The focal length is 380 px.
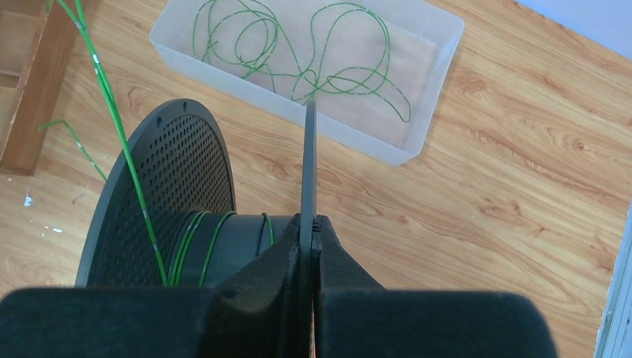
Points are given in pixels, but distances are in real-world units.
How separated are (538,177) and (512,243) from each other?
0.09 meters

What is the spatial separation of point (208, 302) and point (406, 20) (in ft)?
1.54

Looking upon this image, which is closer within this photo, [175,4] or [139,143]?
[139,143]

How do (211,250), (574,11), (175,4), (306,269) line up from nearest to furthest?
(306,269) → (211,250) → (175,4) → (574,11)

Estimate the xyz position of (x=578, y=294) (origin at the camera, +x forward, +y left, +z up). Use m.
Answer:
(0.427, -0.306, -0.135)

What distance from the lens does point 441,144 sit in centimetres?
44.0

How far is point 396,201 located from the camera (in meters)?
0.42

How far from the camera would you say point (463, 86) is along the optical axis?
1.500ft

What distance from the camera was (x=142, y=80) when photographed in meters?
0.41

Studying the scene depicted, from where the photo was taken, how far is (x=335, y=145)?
0.43 m

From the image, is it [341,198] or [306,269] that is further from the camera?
[341,198]

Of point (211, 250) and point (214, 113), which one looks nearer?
point (211, 250)

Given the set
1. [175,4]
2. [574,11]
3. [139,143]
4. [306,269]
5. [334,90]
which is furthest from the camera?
[574,11]

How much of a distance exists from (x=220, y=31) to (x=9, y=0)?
8.14 inches

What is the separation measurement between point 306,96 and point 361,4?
0.14 m

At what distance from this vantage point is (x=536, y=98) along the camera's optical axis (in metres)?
0.47

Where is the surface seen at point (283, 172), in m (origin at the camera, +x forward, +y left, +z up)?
(0.414, 0.035, 0.007)

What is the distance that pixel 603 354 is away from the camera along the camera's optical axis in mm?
465

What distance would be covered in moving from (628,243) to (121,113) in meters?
0.63

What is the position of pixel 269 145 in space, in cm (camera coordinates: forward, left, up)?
(41.7, 5.1, 3.7)

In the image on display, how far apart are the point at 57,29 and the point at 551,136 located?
1.871 feet

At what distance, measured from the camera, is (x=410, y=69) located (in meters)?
0.45

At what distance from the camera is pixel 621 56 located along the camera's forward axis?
0.49 m
